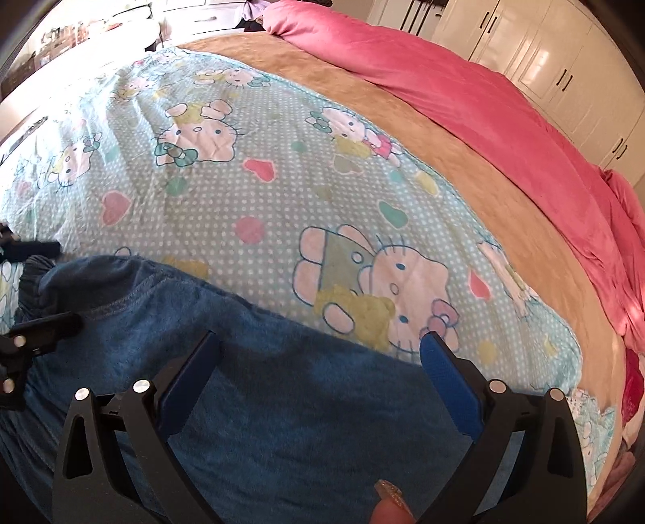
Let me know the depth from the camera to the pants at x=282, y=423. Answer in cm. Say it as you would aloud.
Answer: Ten centimetres
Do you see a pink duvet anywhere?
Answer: Yes
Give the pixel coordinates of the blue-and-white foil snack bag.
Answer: Not visible
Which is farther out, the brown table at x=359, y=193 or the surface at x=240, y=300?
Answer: Brown table not found
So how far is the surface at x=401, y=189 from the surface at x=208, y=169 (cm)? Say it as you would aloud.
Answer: Seventeen centimetres
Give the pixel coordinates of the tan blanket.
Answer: x=484, y=194
